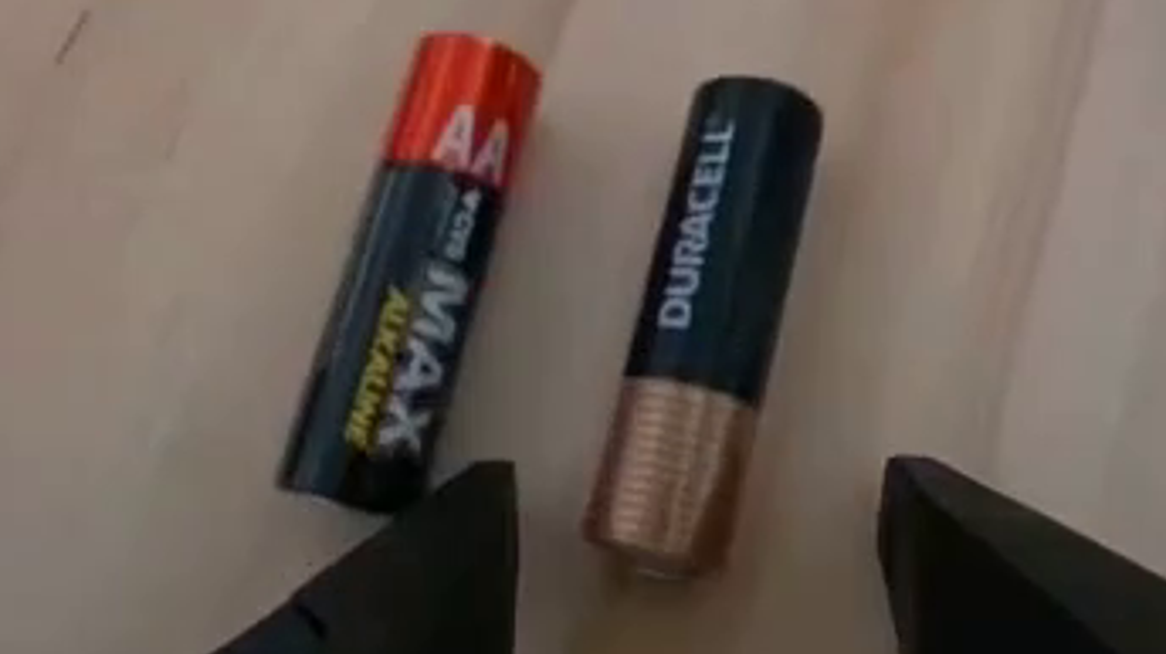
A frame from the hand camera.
Before I do anything, I need to know how wide the battery at (x=421, y=255) is.
Answer: ~1.3 centimetres
I want to know how far the battery at (x=421, y=255) is from the camera.
Answer: ~10.4 centimetres
What's the physical length of the battery at (x=421, y=255)?
Answer: ~4.7 centimetres
